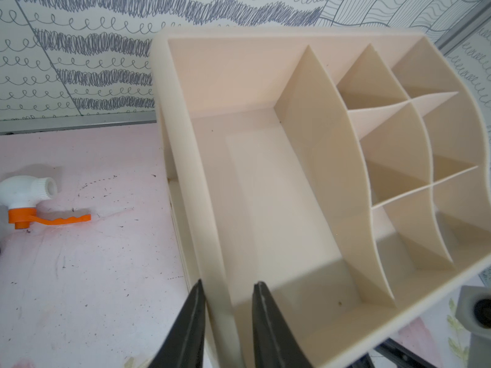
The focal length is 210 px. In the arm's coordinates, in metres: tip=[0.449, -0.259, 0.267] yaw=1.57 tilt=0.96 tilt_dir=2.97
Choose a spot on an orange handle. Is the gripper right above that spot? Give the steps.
Orange handle: pixel (21, 216)
Spot straight below the gripper: (229, 295)
Gap right in the image ≈ -0.231 m
Gap up in the image ≈ 0.086 m
Image right, in the arm's axes = (cos(yaw), sin(yaw)) = (cos(1.57), sin(1.57)) = (0.001, 1.000)
Image up, in the arm's axes = (-sin(yaw), cos(yaw)) = (-1.000, 0.001)
Move = gap right × image right + gap up × image up = -0.231 × (0.001, 1.000) + 0.086 × (-1.000, 0.001) = (-0.086, -0.231) m
Target = tip + move = (0.449, -0.259) + (-0.086, -0.231) = (0.363, -0.490) m
Distance to move = √((-0.086)² + (-0.231)²) = 0.246 m
Lined up (within 0.02 m)? 0.246 ≥ 0.02, so no
